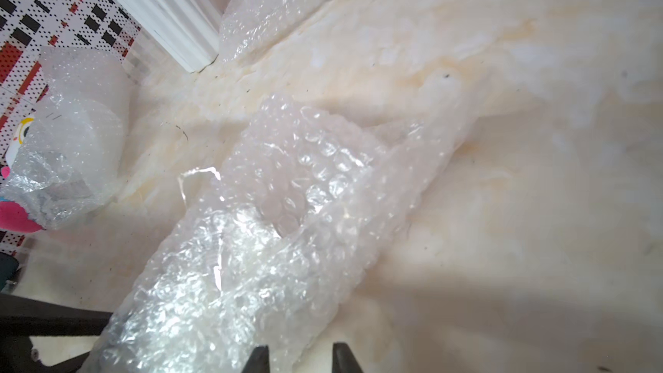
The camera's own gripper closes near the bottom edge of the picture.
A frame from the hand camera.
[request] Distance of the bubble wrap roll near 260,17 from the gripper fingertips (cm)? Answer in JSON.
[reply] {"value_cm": 27.7}
